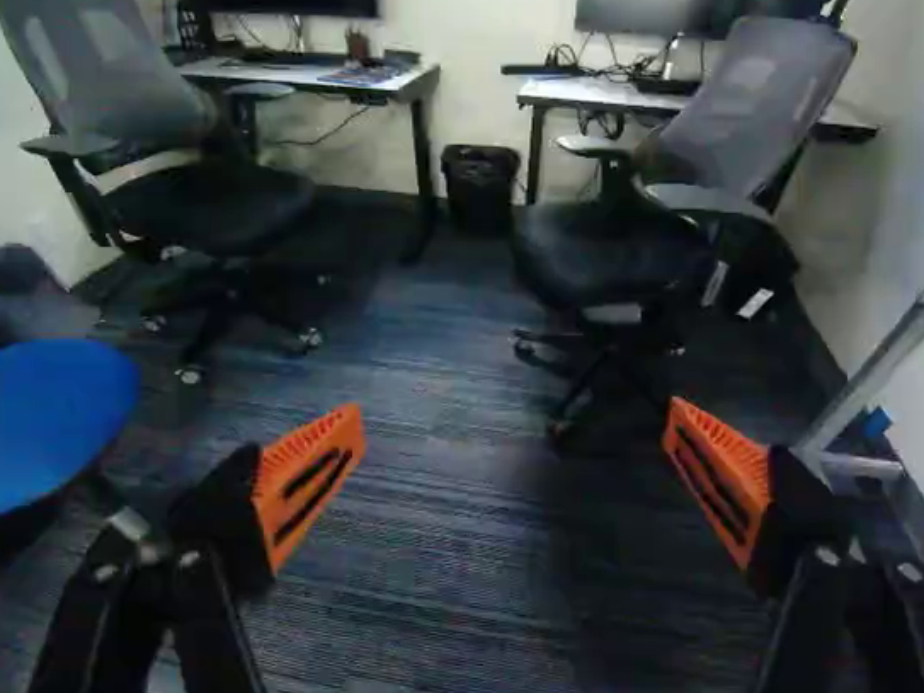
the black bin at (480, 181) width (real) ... 0.33 m.
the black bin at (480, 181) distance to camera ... 1.93 m.
